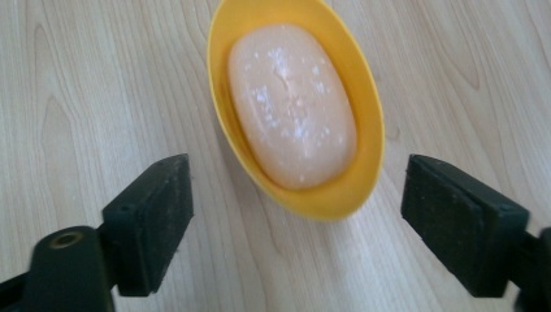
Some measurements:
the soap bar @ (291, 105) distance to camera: 13.6 cm.
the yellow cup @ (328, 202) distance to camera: 14.0 cm.
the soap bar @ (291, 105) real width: 5.4 cm.
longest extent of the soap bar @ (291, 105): 8.6 cm.
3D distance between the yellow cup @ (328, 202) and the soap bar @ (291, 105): 5.1 cm.
